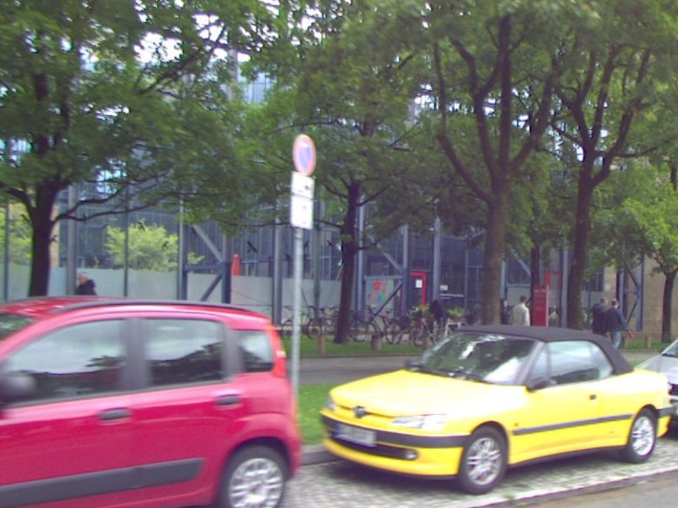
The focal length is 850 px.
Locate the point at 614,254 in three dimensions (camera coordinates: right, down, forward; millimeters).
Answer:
(9881, -2, 30276)

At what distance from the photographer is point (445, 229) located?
29.8m

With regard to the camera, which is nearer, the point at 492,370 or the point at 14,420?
the point at 14,420

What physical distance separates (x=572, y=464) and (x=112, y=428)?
16.4 ft

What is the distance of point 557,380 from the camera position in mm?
7996

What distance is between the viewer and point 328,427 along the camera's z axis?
7.76 metres

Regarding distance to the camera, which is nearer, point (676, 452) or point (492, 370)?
point (492, 370)

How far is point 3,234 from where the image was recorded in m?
26.2

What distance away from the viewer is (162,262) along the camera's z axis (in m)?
34.8

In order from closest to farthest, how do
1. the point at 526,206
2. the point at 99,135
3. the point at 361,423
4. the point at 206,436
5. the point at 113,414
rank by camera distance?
the point at 113,414 → the point at 206,436 → the point at 361,423 → the point at 99,135 → the point at 526,206

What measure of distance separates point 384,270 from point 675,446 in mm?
28013

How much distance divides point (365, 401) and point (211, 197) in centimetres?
1432

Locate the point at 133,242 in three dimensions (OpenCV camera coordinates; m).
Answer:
(-8.33, -0.44, 34.99)

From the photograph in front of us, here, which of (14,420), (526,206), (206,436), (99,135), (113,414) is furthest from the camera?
(526,206)

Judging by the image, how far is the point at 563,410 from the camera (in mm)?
7787

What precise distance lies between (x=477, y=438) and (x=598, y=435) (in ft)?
6.16

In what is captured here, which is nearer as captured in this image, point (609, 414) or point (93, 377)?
point (93, 377)

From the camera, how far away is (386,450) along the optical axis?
23.3 feet

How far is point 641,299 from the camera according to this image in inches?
1608

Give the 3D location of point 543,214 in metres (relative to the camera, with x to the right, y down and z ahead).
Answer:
(5.98, -1.09, 24.75)

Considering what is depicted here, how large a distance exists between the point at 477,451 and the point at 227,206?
574 inches

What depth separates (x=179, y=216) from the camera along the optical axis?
2427 cm

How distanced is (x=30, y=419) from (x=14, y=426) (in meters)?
0.10
